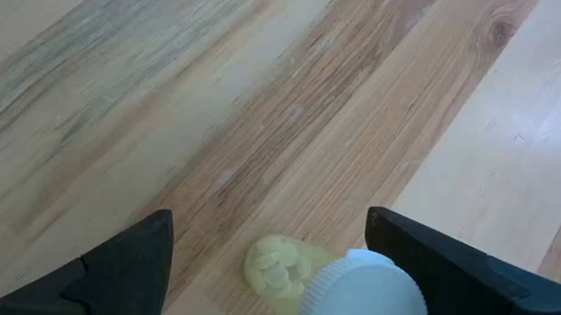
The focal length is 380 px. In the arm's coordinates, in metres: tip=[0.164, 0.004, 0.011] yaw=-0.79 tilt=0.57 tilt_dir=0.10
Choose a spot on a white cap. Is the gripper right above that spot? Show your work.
White cap: at (362, 309)
Spot straight below the gripper: (238, 220)
Gap right in the picture ≈ -0.005 m, ignoring height (the point only appears right of the landing spot because of the viewpoint)
Gap up in the picture ≈ -0.011 m
Picture right, in the arm's axes = (cos(yaw), sin(yaw)) = (cos(-0.79), sin(-0.79)) = (0.704, -0.710)
Picture up, in the arm's axes = (-sin(yaw), cos(yaw)) = (0.710, 0.704)
Move = gap right * picture right + gap up * picture up = -0.005 * (0.704, -0.710) + (-0.011) * (0.710, 0.704) = (-0.011, -0.004) m
Target = tip + move = (0.164, 0.004) + (-0.011, -0.004) = (0.153, 0.000) m
Distance to move = sqrt((-0.011)^2 + (-0.004)^2) = 0.012 m
Lined up (within 0.02 m)? 0.012 < 0.02, so yes
